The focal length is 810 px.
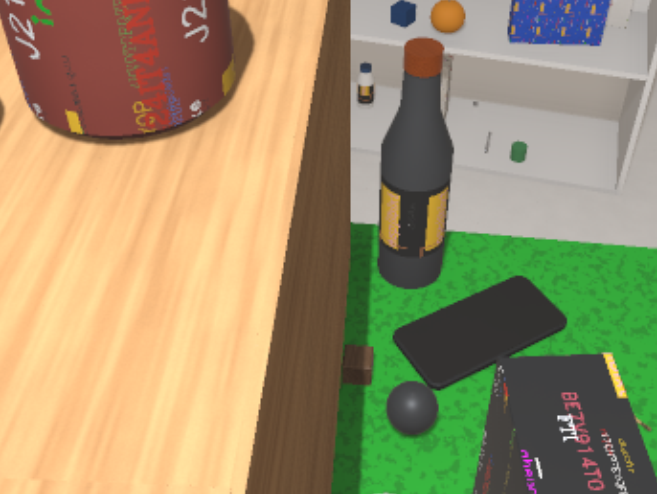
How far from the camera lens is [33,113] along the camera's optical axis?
32.3cm

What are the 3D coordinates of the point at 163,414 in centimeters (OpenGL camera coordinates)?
(-4.3, -4.4, -22.0)

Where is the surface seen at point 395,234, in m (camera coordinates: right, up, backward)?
(0.058, 0.011, -0.697)

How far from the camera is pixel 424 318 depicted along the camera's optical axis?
0.700 m

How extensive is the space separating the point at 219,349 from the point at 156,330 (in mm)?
20

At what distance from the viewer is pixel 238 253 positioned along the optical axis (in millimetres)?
263

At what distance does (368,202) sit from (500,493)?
142.8cm

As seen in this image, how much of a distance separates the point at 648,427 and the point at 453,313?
181 mm

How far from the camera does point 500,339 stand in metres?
0.681

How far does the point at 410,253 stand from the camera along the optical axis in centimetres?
70.6

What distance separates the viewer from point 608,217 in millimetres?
1785

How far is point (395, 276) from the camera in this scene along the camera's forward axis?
73.2 centimetres

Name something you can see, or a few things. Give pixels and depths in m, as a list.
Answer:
- bottle (416, 175): 0.646 m
- phone (477, 332): 0.688 m
- ball (412, 406): 0.601 m

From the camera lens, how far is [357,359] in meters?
0.651
